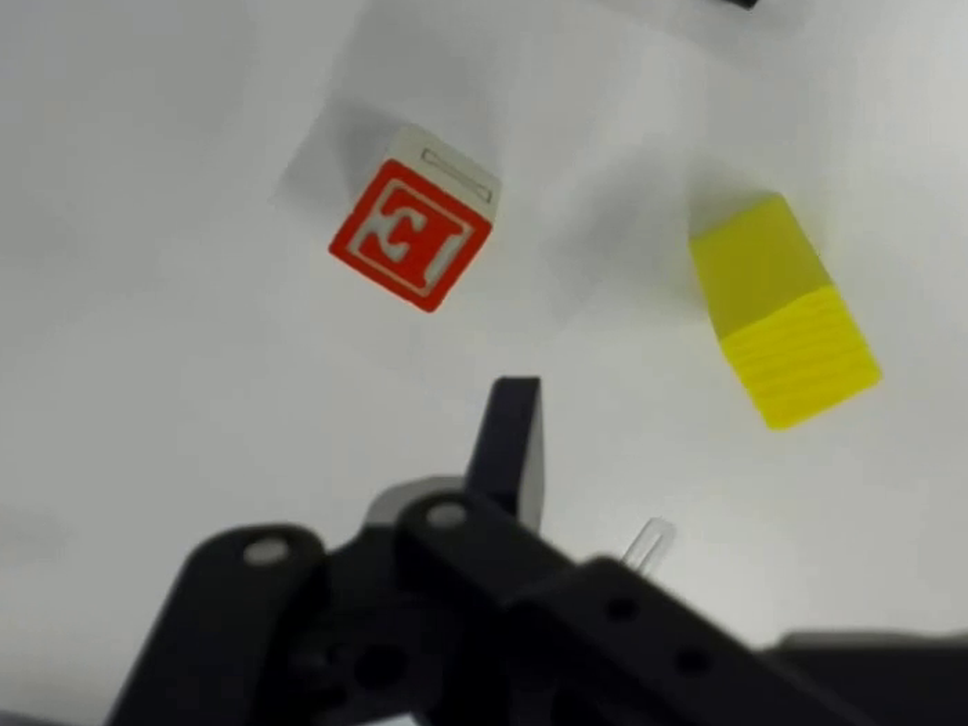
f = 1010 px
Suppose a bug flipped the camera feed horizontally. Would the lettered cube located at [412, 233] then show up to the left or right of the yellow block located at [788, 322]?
right

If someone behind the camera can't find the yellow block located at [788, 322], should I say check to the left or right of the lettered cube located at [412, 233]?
right

